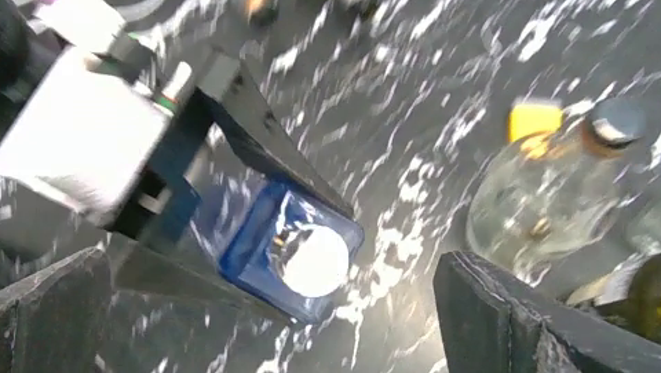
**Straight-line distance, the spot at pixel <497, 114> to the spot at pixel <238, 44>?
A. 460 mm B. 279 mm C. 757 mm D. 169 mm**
B. 279 mm

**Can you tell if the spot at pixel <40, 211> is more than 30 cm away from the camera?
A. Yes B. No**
A. Yes

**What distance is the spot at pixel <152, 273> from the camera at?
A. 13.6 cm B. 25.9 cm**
B. 25.9 cm

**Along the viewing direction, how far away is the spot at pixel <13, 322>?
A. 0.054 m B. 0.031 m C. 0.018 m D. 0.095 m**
D. 0.095 m

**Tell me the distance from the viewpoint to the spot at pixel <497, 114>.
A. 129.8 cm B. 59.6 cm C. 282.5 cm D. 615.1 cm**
B. 59.6 cm

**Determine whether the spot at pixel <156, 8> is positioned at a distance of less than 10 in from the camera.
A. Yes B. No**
B. No

